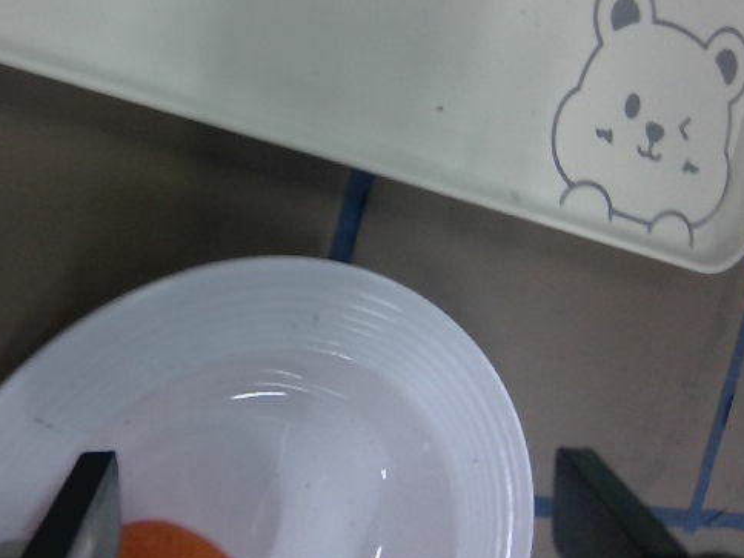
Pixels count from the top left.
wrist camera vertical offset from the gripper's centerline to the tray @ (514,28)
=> Jog 11.6cm up.
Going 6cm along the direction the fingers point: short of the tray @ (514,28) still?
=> yes
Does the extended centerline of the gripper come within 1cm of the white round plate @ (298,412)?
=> no
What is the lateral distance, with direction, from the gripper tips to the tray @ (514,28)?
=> 8.0cm to the right, roughly.
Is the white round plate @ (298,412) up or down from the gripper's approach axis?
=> Move the gripper down.
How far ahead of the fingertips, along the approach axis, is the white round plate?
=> Approx. 8.8cm.
